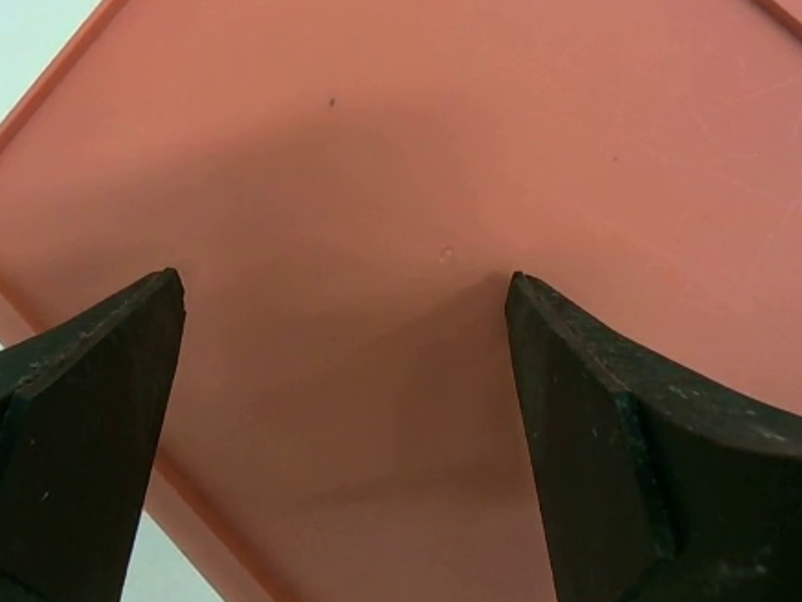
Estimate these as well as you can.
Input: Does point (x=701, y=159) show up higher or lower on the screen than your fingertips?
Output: higher
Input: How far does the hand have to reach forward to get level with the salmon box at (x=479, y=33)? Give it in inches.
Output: 1.7 in
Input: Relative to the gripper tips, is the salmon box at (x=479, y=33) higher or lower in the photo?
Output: higher
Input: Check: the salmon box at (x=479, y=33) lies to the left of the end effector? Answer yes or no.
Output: no
